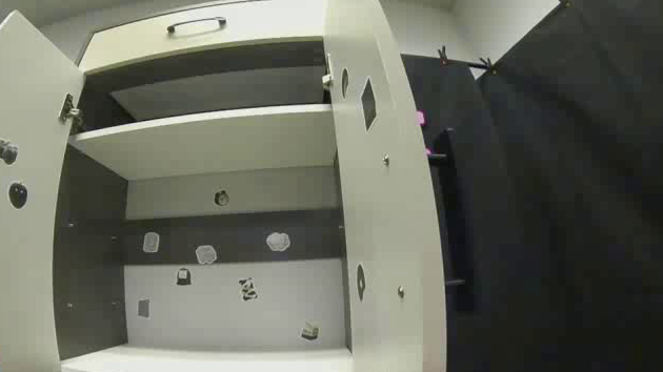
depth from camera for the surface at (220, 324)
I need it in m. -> 0.630 metres
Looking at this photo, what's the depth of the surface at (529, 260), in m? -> 0.876 metres
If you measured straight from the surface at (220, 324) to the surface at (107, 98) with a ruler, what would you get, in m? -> 0.624 metres
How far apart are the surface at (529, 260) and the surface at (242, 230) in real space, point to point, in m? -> 0.831 metres
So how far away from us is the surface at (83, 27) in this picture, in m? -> 1.651 metres
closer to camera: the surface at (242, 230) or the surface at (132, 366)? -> the surface at (132, 366)
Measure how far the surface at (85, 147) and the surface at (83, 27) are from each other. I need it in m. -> 2.080 metres
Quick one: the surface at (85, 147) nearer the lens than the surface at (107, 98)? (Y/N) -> Y
